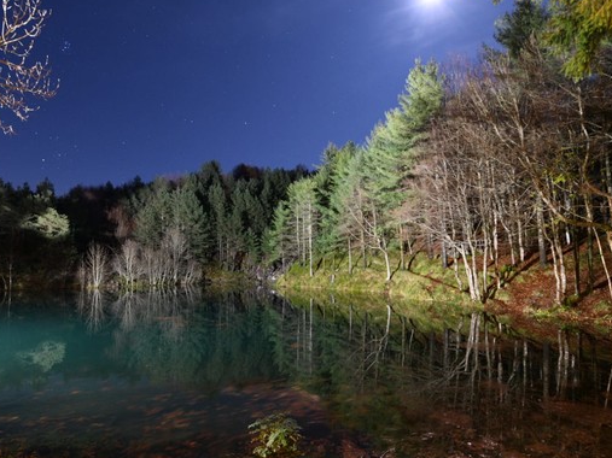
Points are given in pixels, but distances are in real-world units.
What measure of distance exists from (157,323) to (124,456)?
20.9m

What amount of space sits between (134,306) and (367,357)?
29995 mm

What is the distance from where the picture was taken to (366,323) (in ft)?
79.7

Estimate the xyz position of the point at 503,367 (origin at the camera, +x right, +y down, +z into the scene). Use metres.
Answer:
(6.44, 4.50, 12.92)

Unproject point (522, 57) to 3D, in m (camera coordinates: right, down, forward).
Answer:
(9.74, -7.71, 18.60)

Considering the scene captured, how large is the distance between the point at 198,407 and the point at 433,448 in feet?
20.4

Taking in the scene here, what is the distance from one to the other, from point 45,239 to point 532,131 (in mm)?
69067

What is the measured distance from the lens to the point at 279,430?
25.5ft

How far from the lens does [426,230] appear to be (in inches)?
1278

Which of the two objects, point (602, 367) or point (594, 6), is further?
point (602, 367)

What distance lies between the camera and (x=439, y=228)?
3022cm

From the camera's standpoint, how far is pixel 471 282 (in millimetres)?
27434

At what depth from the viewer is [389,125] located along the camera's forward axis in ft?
132

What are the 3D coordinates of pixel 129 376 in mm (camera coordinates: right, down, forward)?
(-6204, 5229, 14115)

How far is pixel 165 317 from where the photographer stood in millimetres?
30494

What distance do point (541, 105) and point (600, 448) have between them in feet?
53.6

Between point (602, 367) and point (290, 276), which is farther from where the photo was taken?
point (290, 276)

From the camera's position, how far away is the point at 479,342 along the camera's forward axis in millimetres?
16696

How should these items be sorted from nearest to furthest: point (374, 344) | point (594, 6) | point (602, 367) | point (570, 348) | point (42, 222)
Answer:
point (594, 6)
point (602, 367)
point (570, 348)
point (374, 344)
point (42, 222)

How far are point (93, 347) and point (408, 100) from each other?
1259 inches

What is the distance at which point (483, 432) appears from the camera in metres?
7.91

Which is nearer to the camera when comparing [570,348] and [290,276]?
[570,348]

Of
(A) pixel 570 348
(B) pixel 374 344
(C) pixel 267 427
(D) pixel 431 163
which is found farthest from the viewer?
(D) pixel 431 163
